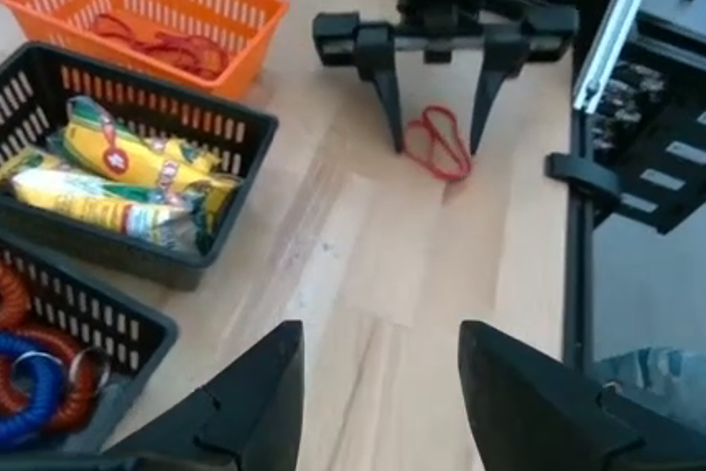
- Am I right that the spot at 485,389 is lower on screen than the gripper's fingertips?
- Yes
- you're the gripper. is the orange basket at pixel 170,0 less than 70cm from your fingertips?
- Yes
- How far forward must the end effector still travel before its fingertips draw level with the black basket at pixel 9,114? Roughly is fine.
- 21cm
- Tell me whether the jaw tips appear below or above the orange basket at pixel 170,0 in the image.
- Below
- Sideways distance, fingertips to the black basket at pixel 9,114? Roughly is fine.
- Left 19cm
